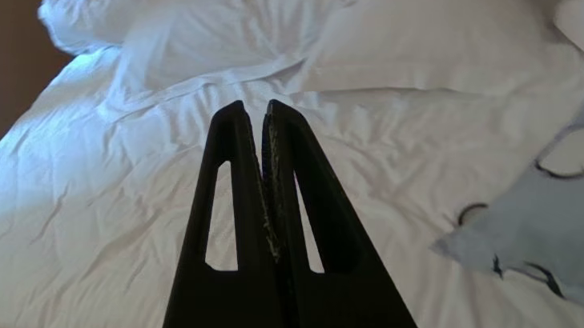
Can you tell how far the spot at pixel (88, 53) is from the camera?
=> Estimated at 168.6 centimeters.
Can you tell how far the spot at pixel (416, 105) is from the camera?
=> Estimated at 96.2 centimeters.
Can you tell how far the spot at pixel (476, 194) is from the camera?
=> Estimated at 78.8 centimeters.
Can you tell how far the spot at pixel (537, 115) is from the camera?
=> Estimated at 86.0 centimeters.
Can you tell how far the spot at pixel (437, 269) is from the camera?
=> Estimated at 72.1 centimeters.
